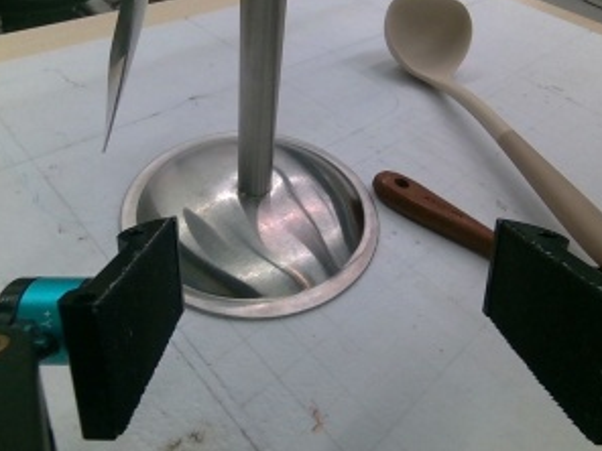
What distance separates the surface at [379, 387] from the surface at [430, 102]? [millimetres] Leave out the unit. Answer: 257
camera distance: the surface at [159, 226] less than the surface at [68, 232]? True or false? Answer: True.
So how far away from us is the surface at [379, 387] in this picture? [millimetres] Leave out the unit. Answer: 198
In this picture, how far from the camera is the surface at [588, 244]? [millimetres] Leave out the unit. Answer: 241
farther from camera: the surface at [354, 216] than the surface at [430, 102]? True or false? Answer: False.
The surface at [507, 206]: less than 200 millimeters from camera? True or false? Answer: False.
